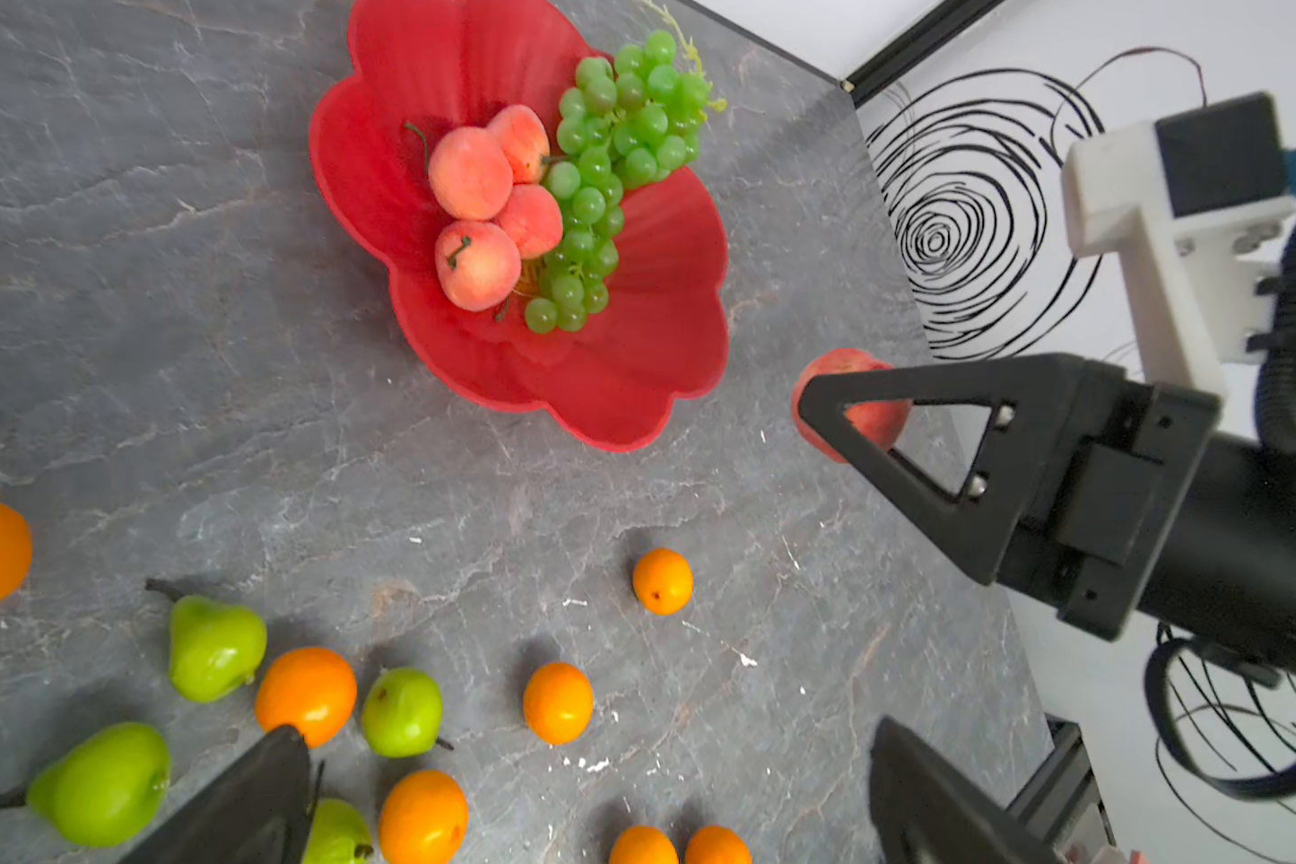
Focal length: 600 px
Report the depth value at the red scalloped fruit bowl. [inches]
13.0 inches
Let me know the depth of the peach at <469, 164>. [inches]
11.4 inches
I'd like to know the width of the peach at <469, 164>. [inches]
1.5 inches
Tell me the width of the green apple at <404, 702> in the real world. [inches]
1.2 inches
